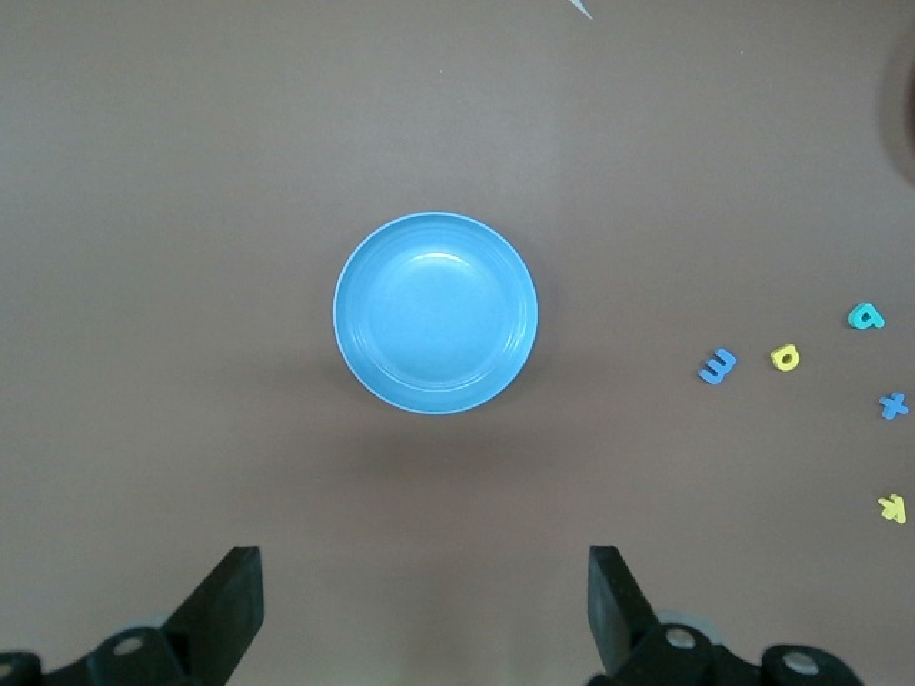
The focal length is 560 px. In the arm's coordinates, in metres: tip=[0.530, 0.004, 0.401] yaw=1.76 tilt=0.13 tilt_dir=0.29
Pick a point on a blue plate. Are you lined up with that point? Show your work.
Blue plate: pixel (436, 313)
Spot straight below the gripper: (446, 323)
Gap right in the picture ~ -0.009 m
Gap up in the picture ~ 0.011 m
Picture right, in the arm's axes = (cos(yaw), sin(yaw)) = (cos(1.76), sin(1.76)) = (-0.188, 0.982)
Picture up, in the arm's axes = (-sin(yaw), cos(yaw)) = (-0.982, -0.188)
Move = gap right * picture right + gap up * picture up = -0.009 * (-0.188, 0.982) + 0.011 * (-0.982, -0.188) = (-0.009, -0.011) m
New position = tip + move = (0.530, 0.004) + (-0.009, -0.011) = (0.521, -0.007) m
Length of the move = sqrt((-0.009)**2 + (-0.011)**2) = 0.014 m
Lined up (within 0.02 m)? 0.014 < 0.02, so yes
